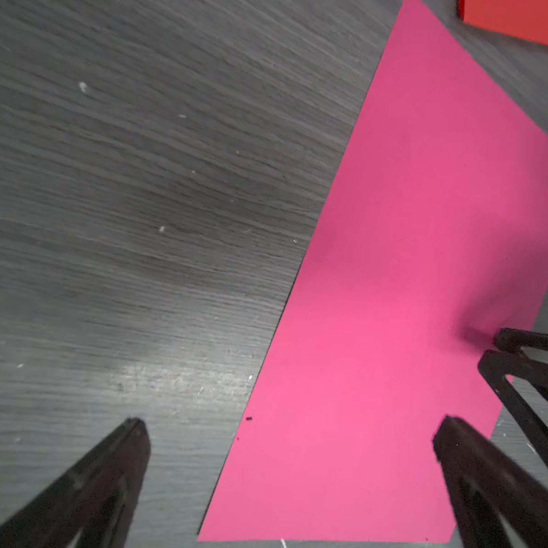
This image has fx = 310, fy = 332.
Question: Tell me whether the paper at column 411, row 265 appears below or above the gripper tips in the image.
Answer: above

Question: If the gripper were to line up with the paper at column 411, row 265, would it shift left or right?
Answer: right

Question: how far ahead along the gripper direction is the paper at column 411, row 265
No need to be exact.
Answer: 11 cm

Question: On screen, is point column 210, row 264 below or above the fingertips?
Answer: above

